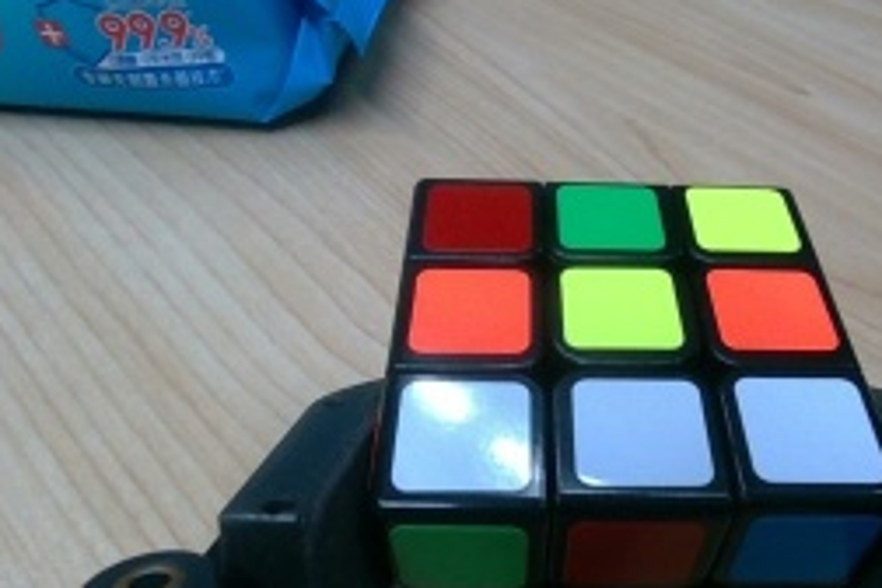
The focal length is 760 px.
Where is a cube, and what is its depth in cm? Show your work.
Position in the image: (631, 421)
Opposite edges: (379, 437), (876, 437)
Apparent size = 876 − 379 = 497 px
Physical size ≈ 4.9 cm
Distance from the camera = focal length × physical size ÷ apparent size = 760 × 4.9 ÷ 497 = 7.5 cm
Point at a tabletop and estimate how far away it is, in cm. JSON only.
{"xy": [61, 337], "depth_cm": 16.2}
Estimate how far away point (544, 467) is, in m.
0.071
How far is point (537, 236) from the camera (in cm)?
9.2
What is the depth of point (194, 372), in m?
0.158
